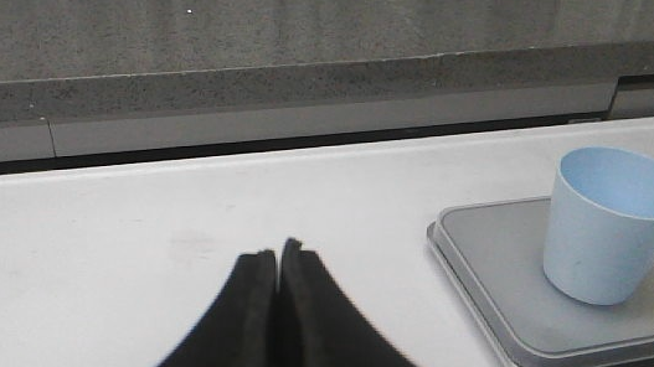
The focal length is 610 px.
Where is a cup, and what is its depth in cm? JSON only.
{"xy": [604, 223], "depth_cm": 34.7}
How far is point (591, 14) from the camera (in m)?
0.68
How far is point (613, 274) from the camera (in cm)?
37.1
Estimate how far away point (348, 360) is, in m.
0.08
